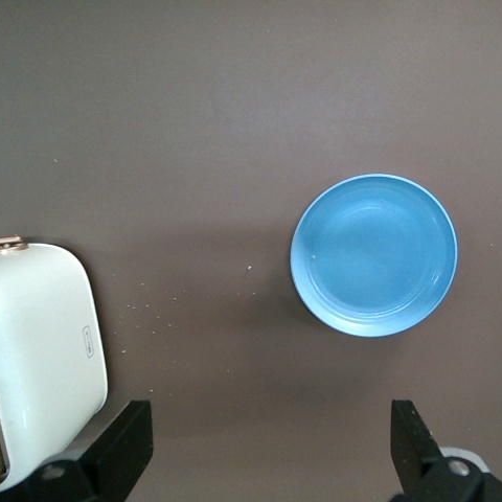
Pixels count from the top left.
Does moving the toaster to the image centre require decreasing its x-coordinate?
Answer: no
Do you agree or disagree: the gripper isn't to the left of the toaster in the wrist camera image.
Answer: agree
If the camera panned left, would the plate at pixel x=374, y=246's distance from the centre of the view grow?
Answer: yes
